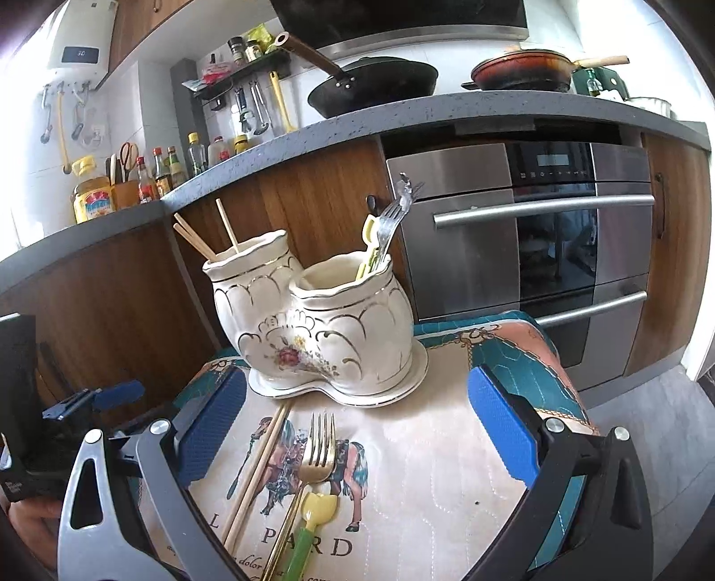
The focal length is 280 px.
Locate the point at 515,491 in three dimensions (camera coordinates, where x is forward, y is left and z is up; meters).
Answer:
(0.112, -0.098, -0.120)

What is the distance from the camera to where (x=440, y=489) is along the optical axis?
13.5 cm

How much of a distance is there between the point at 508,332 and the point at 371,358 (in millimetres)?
164

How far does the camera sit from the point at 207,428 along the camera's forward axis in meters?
0.073

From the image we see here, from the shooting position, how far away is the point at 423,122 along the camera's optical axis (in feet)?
1.090

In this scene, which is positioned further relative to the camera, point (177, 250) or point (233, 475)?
point (177, 250)

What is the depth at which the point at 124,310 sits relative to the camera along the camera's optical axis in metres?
0.370

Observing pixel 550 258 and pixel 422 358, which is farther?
pixel 550 258

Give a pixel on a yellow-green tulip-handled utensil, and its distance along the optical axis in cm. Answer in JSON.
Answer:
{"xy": [313, 528], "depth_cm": 12.6}

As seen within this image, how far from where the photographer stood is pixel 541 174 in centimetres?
34.8

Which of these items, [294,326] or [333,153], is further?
[333,153]

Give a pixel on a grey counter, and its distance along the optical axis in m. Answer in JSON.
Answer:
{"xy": [402, 111], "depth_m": 0.330}

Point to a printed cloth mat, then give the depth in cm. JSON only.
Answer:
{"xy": [425, 469], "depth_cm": 15.2}

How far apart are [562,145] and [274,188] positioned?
0.514 meters

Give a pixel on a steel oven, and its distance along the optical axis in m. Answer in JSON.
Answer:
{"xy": [536, 232], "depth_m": 0.391}

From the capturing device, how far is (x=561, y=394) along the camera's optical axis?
0.161 metres

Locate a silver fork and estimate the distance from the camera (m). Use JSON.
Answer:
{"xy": [393, 214], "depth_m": 0.200}

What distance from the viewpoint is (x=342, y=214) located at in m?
0.438

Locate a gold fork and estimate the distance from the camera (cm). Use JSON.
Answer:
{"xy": [315, 451], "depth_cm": 19.1}

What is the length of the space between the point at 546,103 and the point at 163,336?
2.645ft

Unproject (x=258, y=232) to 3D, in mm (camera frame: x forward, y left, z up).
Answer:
(474, 174, 111)

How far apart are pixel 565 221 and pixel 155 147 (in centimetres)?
125.0

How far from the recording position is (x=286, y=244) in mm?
226
